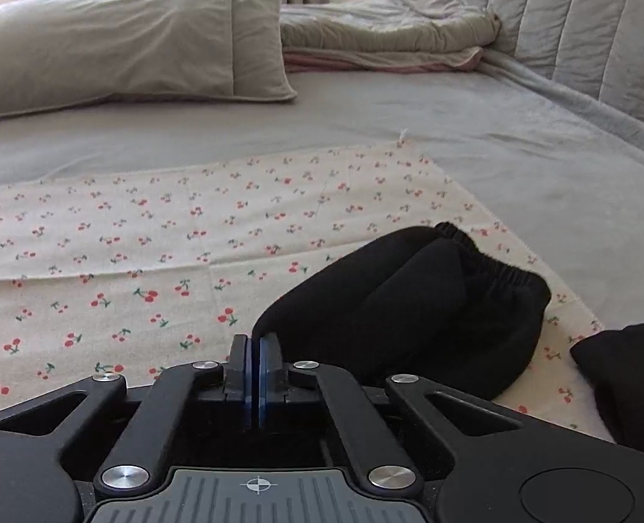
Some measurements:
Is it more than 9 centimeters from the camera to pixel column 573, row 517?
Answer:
nope
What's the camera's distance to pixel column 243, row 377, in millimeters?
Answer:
102 millimeters
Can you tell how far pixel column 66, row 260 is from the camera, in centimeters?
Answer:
34.0 centimeters
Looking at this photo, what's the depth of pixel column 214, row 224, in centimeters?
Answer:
40.8 centimeters
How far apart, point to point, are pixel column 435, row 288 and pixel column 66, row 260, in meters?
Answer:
0.300 meters
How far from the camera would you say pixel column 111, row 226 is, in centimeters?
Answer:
39.2 centimeters
